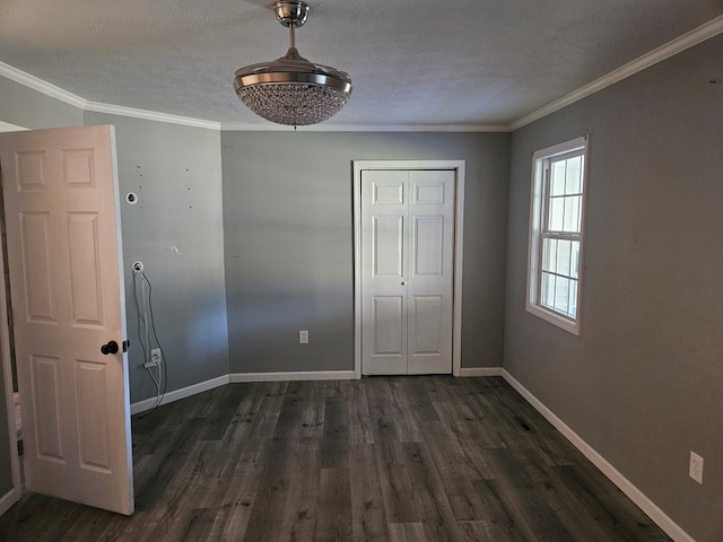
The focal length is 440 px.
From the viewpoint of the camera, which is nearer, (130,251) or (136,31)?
(136,31)

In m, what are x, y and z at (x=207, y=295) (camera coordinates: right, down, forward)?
(-1.36, 0.21, 3.86)

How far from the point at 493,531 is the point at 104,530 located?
75.3 inches

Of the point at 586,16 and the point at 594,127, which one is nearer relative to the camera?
the point at 586,16

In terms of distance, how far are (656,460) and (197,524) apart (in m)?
2.34

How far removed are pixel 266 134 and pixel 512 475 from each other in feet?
10.7

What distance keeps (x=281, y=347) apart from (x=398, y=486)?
1940 mm

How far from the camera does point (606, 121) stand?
260 centimetres

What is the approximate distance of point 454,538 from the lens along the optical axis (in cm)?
211

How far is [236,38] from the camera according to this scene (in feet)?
6.49

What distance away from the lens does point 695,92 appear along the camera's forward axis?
1.95 meters

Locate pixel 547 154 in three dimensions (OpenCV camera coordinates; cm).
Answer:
(140, -88, 331)

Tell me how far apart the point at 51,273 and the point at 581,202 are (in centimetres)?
314

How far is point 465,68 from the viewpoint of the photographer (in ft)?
7.87

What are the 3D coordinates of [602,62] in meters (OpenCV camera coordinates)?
(1.27, -1.10, 2.31)

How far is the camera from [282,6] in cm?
162

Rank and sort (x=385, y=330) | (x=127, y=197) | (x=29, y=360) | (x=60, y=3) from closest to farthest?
(x=60, y=3) < (x=29, y=360) < (x=127, y=197) < (x=385, y=330)

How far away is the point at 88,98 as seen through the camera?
3043 millimetres

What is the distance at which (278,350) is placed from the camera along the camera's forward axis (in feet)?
13.5

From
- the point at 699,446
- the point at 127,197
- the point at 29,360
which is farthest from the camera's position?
the point at 127,197

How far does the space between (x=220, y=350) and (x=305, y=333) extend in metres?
0.78

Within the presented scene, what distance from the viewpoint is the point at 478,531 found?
2.15 metres

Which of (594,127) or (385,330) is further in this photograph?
(385,330)
